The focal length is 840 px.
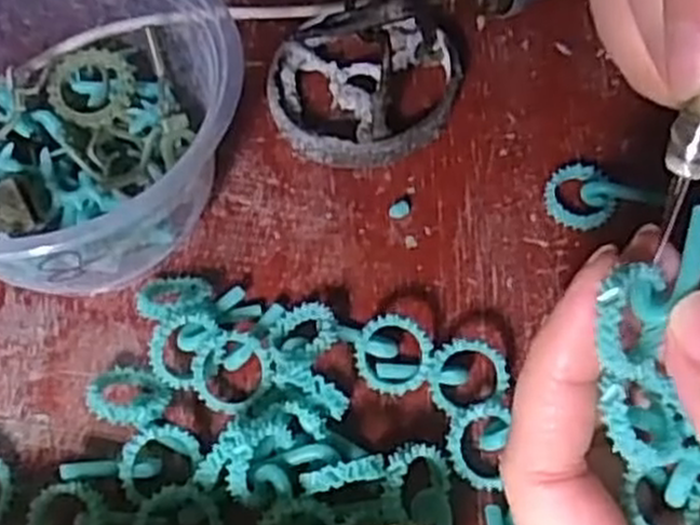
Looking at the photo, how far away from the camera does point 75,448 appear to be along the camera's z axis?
246 mm

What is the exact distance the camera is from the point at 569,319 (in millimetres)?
172

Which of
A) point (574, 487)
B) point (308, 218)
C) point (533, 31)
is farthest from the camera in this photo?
point (533, 31)

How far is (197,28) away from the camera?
0.832ft

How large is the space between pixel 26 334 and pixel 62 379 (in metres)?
0.021

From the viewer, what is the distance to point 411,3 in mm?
273

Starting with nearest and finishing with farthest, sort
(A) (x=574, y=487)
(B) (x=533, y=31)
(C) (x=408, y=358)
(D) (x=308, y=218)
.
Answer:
(A) (x=574, y=487) → (C) (x=408, y=358) → (D) (x=308, y=218) → (B) (x=533, y=31)

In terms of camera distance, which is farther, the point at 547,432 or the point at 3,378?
the point at 3,378

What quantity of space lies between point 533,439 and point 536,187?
12.9cm

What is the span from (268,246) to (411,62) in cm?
9.0

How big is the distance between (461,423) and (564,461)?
6.0cm

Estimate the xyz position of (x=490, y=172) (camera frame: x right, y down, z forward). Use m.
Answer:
(0.048, -0.031, 0.288)

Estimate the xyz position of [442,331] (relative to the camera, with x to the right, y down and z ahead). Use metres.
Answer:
(0.028, 0.021, 0.260)

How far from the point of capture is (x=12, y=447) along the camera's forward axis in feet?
0.808

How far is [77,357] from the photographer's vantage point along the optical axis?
0.260m

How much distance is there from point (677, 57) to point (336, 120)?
0.156m

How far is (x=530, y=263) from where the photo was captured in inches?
10.69

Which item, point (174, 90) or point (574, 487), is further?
point (174, 90)

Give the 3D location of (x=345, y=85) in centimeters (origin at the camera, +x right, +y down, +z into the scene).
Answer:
(-0.2, -6.3, 29.7)

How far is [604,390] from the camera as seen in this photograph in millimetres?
177

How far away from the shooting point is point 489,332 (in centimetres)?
25.9

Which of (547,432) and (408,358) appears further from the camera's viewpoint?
(408,358)

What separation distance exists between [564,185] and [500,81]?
51 millimetres
